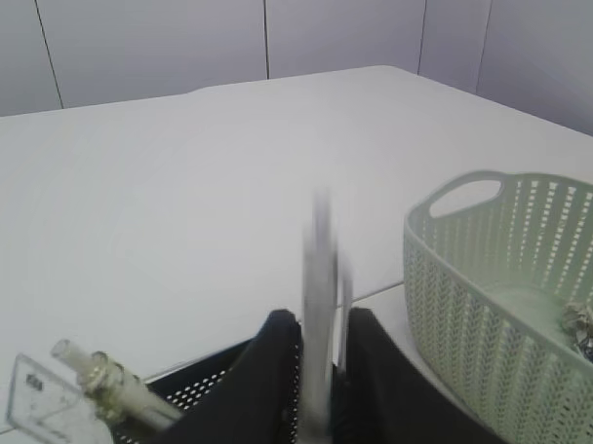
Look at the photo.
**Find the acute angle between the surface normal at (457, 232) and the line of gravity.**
roughly 83 degrees

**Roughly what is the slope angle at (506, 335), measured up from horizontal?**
roughly 88 degrees

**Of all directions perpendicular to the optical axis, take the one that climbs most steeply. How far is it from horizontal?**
roughly 59 degrees

